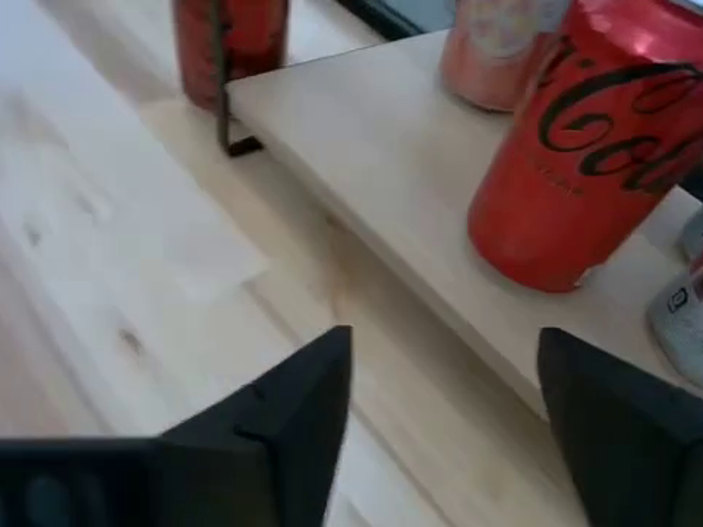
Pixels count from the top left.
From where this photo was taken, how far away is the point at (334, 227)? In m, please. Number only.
0.276
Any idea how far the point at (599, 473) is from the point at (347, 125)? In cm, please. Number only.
22.2
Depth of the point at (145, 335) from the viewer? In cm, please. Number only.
21.9
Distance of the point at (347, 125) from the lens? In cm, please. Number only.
26.3
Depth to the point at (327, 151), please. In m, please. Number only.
0.247
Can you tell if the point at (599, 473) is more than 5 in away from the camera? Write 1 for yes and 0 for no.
0
